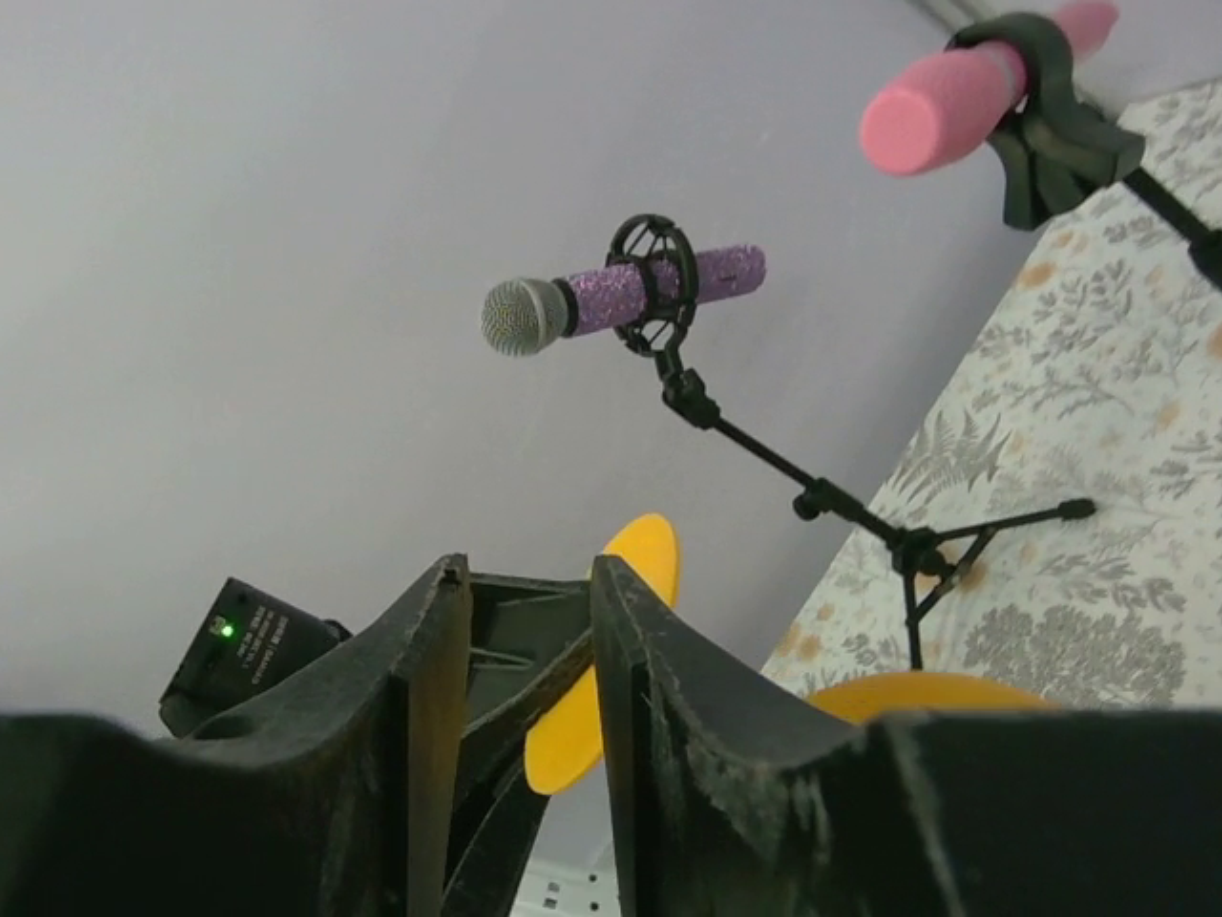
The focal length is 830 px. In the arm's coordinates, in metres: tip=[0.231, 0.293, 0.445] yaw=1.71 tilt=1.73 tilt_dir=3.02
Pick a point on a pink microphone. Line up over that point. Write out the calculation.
Pink microphone: at (940, 106)
Spot straight below the gripper: right of the picture
Offset right in the picture ~ 0.119 m, after correcting for the viewing angle (in raw pixels, the point is left of the landing spot)
Offset up in the picture ~ 0.227 m
Picture right, in the arm's axes = (cos(yaw), sin(yaw)) = (cos(1.71), sin(1.71)) = (-0.139, 0.990)
Picture up, in the arm's axes = (-sin(yaw), cos(yaw)) = (-0.990, -0.139)
Move = offset right * picture right + offset up * picture up = 0.119 * (-0.139, 0.990) + 0.227 * (-0.990, -0.139) = (-0.241, 0.086) m
Target = tip + move = (0.231, 0.293) + (-0.241, 0.086) = (-0.010, 0.379) m
Distance to move = sqrt((-0.241)**2 + 0.086**2) = 0.256 m
Lined up before the move (within 0.02 m)? 0.256 >= 0.02, so no
